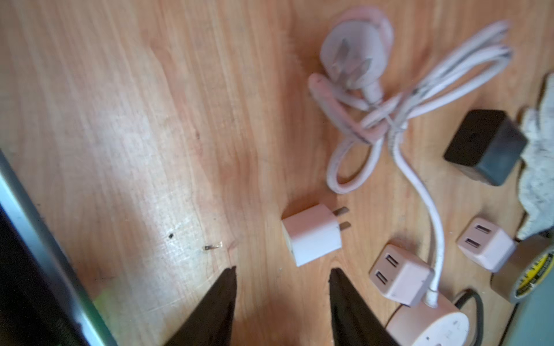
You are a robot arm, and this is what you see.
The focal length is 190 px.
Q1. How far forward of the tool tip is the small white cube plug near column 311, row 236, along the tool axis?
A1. 1.3 inches from the fingertips.

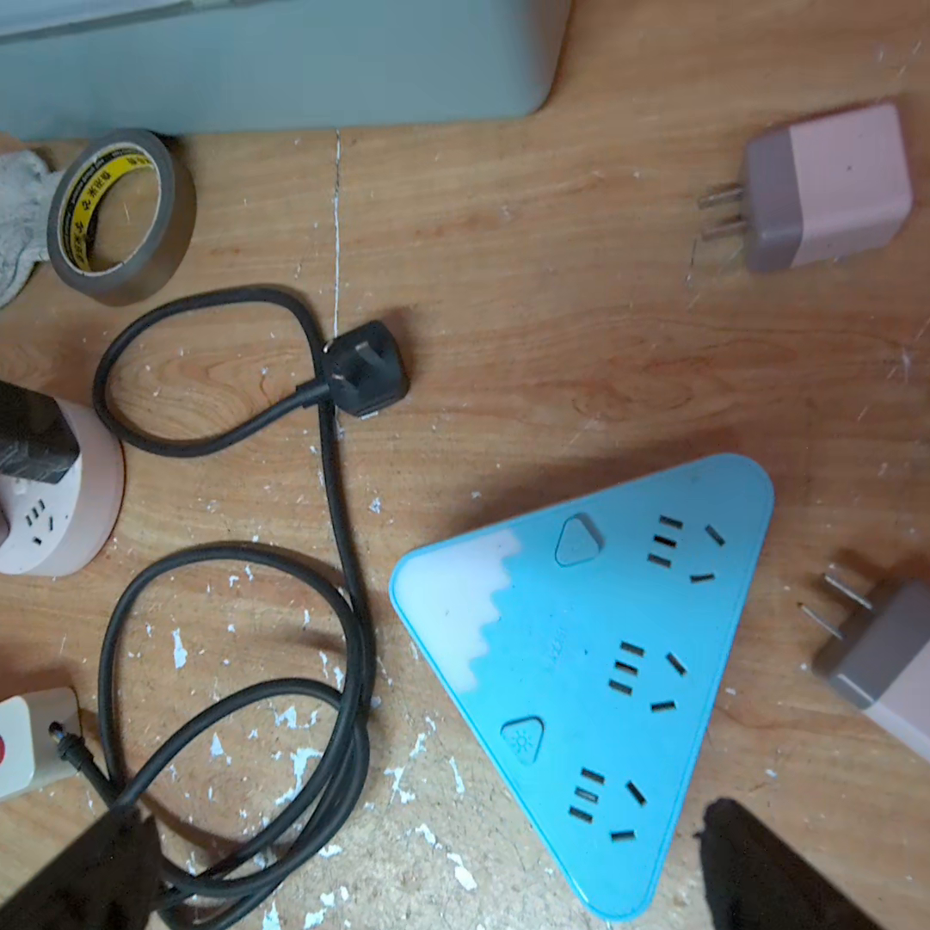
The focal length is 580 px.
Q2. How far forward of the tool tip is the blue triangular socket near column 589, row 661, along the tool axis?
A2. 3.7 inches from the fingertips.

